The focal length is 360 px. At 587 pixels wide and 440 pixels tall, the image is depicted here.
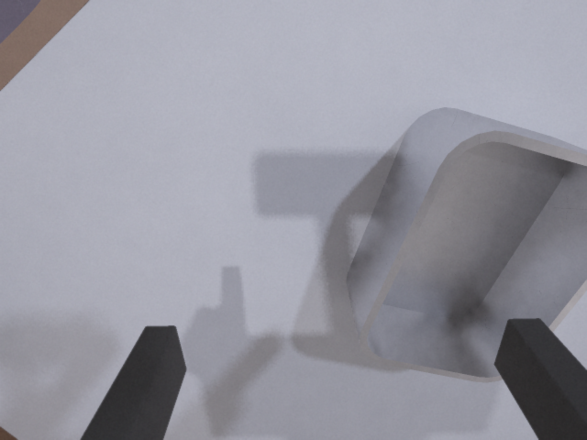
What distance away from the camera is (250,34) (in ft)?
0.56

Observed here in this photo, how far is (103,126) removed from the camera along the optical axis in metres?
0.19

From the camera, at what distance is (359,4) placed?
165mm

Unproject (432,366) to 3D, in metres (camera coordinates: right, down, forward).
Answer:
(0.078, 0.083, 0.203)

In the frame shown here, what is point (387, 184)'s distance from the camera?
0.656 feet

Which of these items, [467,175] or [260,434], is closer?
[467,175]

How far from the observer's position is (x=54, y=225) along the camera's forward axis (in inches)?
8.53

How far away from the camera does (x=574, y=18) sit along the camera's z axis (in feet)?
0.55

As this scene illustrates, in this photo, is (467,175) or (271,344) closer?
(467,175)

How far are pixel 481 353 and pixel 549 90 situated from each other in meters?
0.15

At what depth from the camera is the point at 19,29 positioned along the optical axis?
0.551 ft

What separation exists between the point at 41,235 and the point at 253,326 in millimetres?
147

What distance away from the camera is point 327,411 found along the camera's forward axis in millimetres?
298

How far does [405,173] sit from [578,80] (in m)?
0.10

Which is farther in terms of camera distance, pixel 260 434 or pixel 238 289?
pixel 260 434

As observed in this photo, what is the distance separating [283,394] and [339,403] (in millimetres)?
47

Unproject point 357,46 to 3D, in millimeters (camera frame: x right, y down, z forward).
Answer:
(31, -84, 173)

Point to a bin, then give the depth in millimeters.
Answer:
(469, 244), 220 millimeters
